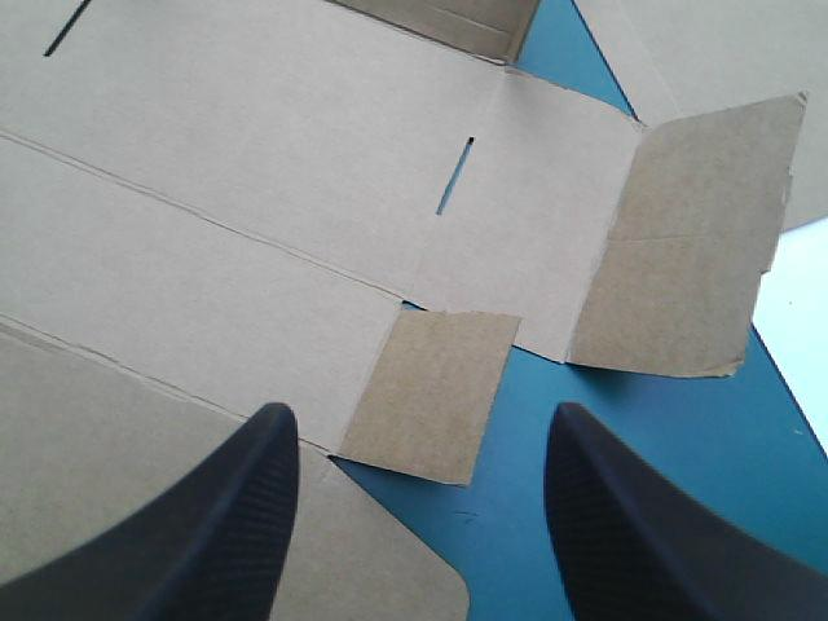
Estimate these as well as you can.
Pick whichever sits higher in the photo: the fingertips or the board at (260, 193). The board at (260, 193) is higher in the photo.
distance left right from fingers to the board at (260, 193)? Probably 10 cm to the left.
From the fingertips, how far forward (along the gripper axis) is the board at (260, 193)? 29 cm more.
